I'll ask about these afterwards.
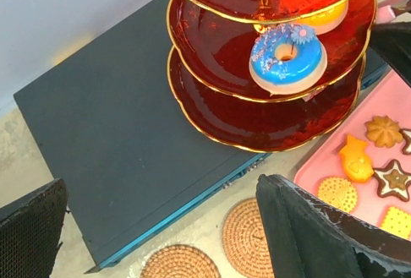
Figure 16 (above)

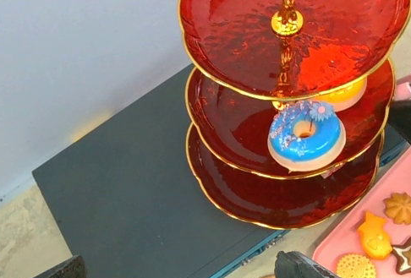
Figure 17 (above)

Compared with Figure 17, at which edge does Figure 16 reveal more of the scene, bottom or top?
bottom
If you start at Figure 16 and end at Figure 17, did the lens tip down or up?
up
